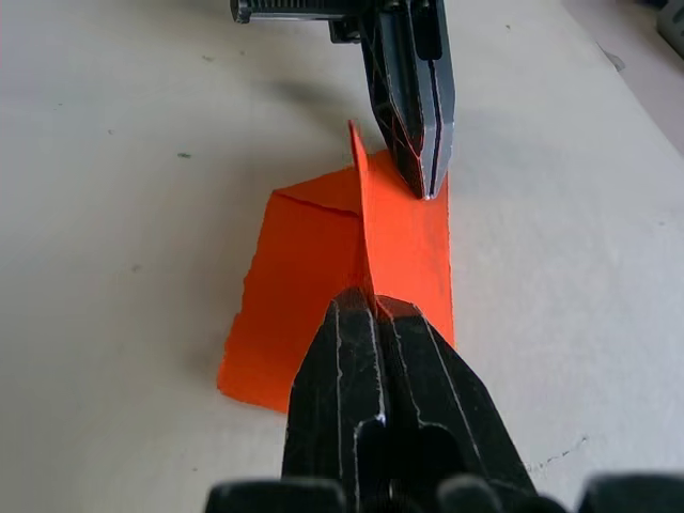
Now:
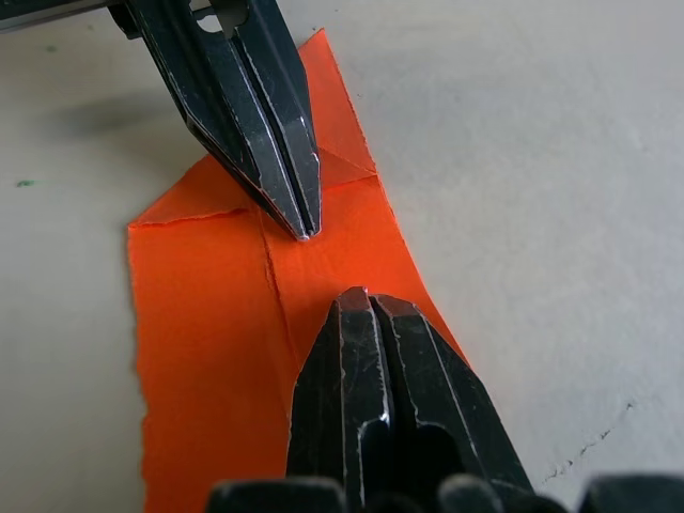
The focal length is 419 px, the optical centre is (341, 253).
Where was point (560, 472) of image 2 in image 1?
[533, 470]
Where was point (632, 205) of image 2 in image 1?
[604, 302]
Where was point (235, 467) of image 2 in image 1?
hidden
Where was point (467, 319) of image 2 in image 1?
[484, 347]
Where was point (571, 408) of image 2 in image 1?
[546, 429]
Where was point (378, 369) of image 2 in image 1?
on the gripper
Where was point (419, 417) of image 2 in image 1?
on the gripper
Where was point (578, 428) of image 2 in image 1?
[549, 443]
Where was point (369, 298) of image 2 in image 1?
on the gripper
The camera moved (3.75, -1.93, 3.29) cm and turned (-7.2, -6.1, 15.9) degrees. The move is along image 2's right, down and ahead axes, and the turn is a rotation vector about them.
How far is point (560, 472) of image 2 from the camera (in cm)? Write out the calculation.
Match in image 1: (533, 470)
Lens distortion: small
Corrected for the turn = (533, 470) rotated by (7.2, 6.1, -15.9) degrees = (625, 352)
Disparity in y = 352 - 472 = -120 px
Pixels from centre = 352 - 253 = 99 px
Depth = (focal length * move down - pixels from centre * move ahead) / disparity = (419 * (-1.93) - 99 * 3.29) / (-120) = (-808.67 - 325.71) / (-120) = -1134.38 / (-120) = 9.5 cm
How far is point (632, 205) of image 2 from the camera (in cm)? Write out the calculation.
Match in image 1: (604, 302)
Lens distortion: small
Corrected for the turn = (604, 302) rotated by (7.2, 6.1, -15.9) degrees = (668, 165)
Disparity in y = 165 - 205 = -40 px
Pixels from centre = 165 - 253 = -88 px
Depth = (focal length * move down - pixels from centre * move ahead) / disparity = (419 * (-1.93) - (-88) * 3.29) / (-40) = (-808.67 - (-289.52)) / (-40) = -519.15 / (-40) = 13.0 cm
